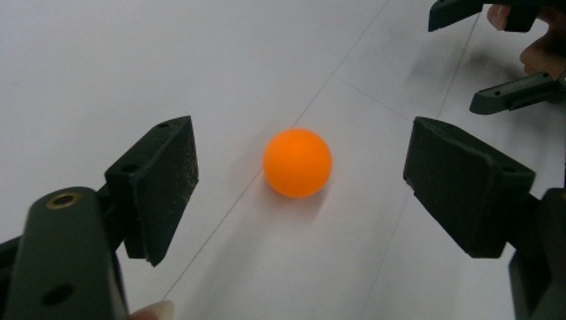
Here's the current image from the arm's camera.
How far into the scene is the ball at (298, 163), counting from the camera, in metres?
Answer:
0.152
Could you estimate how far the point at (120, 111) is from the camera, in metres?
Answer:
0.188
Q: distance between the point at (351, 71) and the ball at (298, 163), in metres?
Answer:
0.132
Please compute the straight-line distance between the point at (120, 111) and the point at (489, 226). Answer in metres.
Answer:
0.201
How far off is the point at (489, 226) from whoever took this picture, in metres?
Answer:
0.075
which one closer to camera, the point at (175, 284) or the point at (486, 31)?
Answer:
point at (175, 284)
